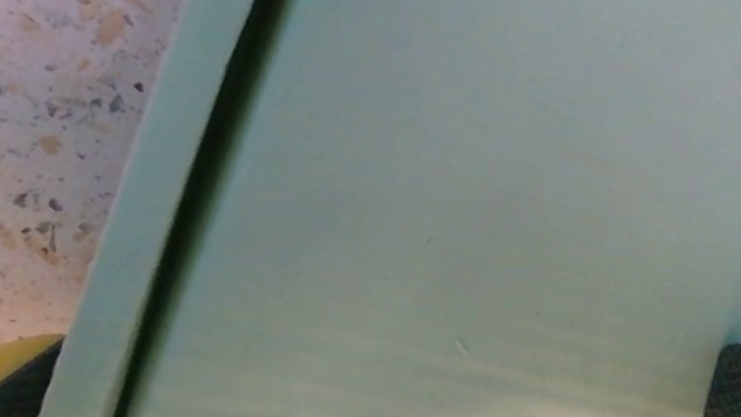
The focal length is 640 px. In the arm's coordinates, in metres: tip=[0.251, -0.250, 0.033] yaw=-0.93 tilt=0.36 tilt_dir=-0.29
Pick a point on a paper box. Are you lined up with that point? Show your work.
Paper box: pixel (529, 155)
Spot straight below the gripper: (404, 369)
Gap right in the image ≈ 0.021 m
Gap up in the image ≈ 0.029 m
Image right, in the arm's axes = (cos(yaw), sin(yaw)) = (cos(-0.93), sin(-0.93)) = (0.598, -0.802)
Image up, in the arm's axes = (-sin(yaw), cos(yaw)) = (0.802, 0.598)
Move = gap right × image right + gap up × image up = 0.021 × (0.598, -0.802) + 0.029 × (0.802, 0.598) = (0.036, 0.000) m
Goal = tip + move = (0.251, -0.250) + (0.036, 0.000) = (0.287, -0.250) m
Distance to move = √(0.036² + 0.000²) = 0.036 m
Lined up (within 0.02 m)? 0.036 ≥ 0.02, so no
